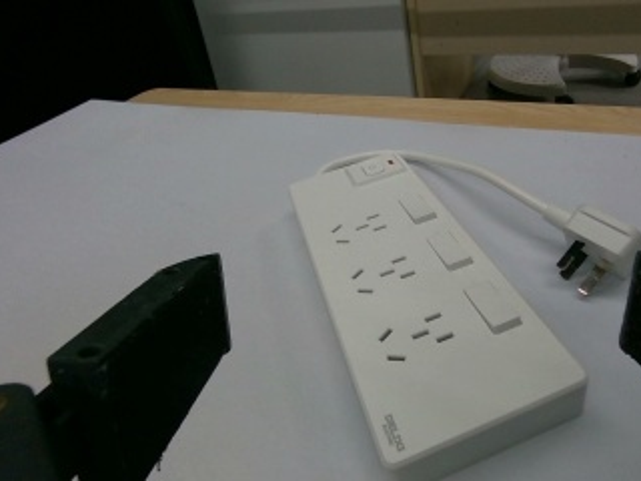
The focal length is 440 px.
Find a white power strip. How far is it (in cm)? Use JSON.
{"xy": [469, 379], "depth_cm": 17.3}
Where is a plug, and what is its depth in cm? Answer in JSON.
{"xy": [605, 241], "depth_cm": 21.1}
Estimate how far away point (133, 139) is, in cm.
49.1
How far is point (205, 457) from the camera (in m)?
0.19
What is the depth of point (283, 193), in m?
0.35
